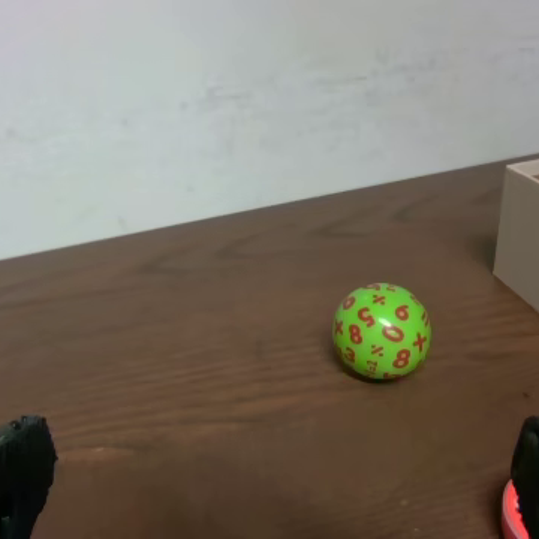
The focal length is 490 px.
please estimate depth for the green numbered ball
Give it in cm. Just the number.
31
The gripper must shift which way to line up with the green numbered ball, left or right?
right
